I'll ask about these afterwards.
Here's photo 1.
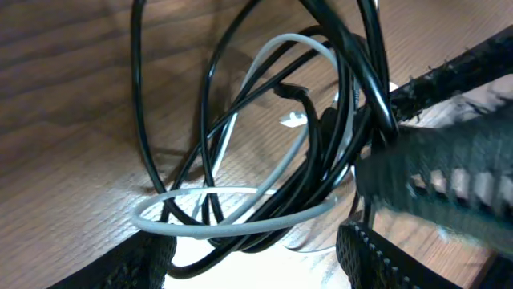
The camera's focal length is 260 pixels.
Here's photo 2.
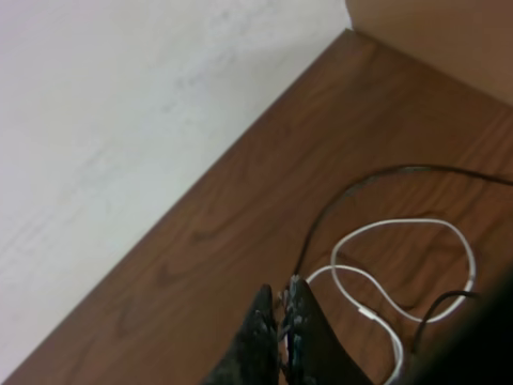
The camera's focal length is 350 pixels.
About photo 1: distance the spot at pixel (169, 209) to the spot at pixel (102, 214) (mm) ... 35
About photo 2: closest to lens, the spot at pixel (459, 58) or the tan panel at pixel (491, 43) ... tan panel at pixel (491, 43)
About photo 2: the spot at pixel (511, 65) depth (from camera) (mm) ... 342
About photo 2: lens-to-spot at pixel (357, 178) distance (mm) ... 431
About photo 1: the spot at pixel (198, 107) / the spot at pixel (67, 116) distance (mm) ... 69
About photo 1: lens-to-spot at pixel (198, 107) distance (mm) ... 163
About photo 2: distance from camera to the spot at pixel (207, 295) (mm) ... 461
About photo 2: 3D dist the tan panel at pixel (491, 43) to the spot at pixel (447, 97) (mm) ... 87
